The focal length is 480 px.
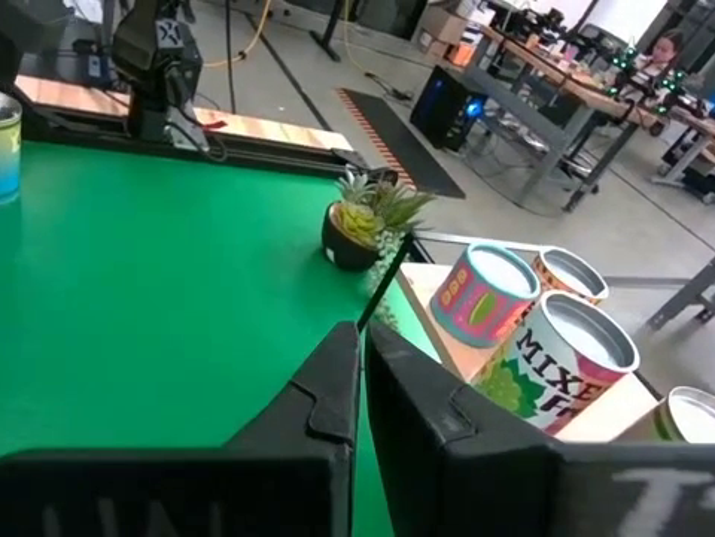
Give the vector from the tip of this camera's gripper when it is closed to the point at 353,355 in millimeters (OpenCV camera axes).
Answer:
(-4, -3, -23)

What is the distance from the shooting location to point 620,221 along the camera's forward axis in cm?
392.5

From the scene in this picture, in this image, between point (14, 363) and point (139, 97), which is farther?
point (139, 97)

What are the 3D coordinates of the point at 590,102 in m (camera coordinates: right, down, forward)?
(1.451, -1.039, 3.126)

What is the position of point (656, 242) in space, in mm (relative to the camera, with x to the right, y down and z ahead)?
(2255, -198, 3826)

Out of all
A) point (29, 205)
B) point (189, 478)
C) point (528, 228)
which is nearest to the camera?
point (189, 478)

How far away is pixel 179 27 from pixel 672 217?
479.0 cm

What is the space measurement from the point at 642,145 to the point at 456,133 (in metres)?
3.043

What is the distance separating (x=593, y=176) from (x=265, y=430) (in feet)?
13.112

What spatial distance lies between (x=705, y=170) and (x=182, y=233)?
17.552 ft

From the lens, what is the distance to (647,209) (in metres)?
4.413

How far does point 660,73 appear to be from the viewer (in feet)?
10.781

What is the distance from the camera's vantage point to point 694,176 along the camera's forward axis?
15.374 feet

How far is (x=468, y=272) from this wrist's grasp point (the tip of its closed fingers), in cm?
26.3

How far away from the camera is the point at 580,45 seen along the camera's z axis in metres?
3.593

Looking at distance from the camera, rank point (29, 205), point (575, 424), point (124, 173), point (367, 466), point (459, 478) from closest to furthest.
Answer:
point (459, 478)
point (575, 424)
point (367, 466)
point (29, 205)
point (124, 173)

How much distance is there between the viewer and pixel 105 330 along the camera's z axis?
43.1cm

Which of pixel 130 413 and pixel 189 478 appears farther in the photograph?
pixel 130 413

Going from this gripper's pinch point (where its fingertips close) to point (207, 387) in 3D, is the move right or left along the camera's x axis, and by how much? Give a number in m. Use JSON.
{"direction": "left", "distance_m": 0.138}

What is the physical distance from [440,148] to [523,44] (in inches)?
37.08

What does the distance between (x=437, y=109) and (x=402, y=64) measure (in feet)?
5.073

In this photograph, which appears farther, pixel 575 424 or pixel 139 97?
pixel 139 97

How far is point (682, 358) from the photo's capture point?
8.652ft

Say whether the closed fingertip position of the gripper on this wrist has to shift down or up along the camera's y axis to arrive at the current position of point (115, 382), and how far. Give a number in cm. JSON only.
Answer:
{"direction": "down", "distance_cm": 7.8}

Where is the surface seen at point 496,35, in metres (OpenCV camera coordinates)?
(1.016, -1.714, 3.628)

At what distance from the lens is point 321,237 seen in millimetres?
687

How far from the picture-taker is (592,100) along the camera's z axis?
3.122 metres
